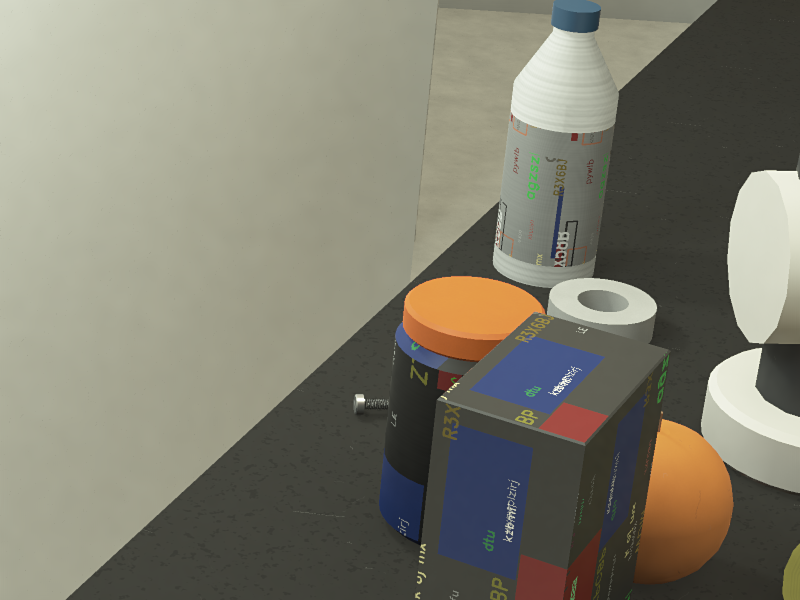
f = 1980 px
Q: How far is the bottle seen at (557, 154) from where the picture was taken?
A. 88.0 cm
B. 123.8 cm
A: B.
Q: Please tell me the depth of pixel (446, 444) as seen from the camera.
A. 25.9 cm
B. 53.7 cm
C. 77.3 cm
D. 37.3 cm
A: C.
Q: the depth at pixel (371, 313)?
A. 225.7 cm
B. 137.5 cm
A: A.
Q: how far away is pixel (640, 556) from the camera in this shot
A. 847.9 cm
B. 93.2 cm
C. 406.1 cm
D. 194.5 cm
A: B.
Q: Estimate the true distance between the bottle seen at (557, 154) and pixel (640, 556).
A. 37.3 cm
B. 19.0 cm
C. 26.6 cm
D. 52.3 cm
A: A.
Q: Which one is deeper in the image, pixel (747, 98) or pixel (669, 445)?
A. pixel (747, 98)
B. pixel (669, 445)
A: A.
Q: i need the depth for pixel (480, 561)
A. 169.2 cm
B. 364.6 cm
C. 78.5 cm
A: C.
